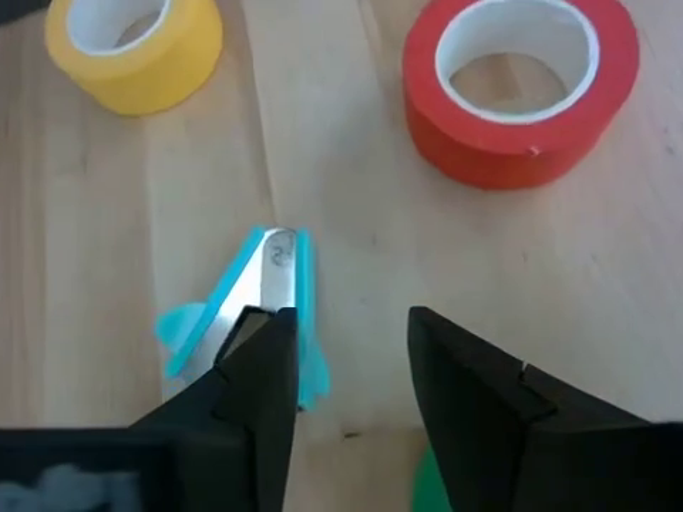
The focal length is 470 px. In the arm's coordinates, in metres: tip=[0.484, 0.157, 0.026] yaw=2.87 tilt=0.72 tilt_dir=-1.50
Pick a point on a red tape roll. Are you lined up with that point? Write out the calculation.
Red tape roll: pixel (497, 150)
Spot straight below the gripper: (384, 348)
Gap right in the picture ≈ 0.035 m
Gap up in the picture ≈ 0.048 m
Picture right, in the arm's axes = (cos(yaw), sin(yaw)) = (cos(2.87), sin(2.87)) = (-0.963, 0.268)
Picture up, in the arm's axes = (-sin(yaw), cos(yaw)) = (-0.268, -0.963)
Move = gap right * picture right + gap up * picture up = 0.035 * (-0.963, 0.268) + 0.048 * (-0.268, -0.963) = (-0.047, -0.037) m
Goal = tip + move = (0.484, 0.157) + (-0.047, -0.037) = (0.437, 0.120) m
Length of the move = sqrt((-0.047)^2 + (-0.037)^2) = 0.060 m
Lined up (within 0.02 m)? 0.060 >= 0.02, so no
